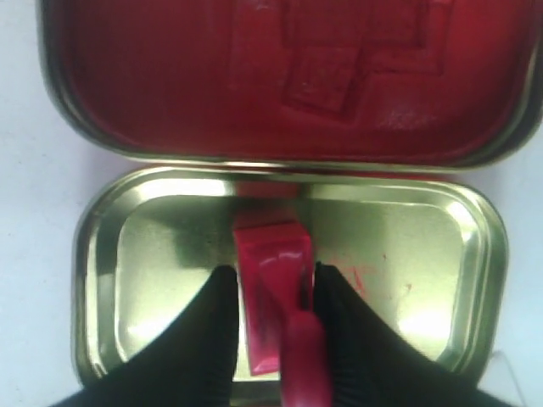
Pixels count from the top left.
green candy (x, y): not in view
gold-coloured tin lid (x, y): 170,238
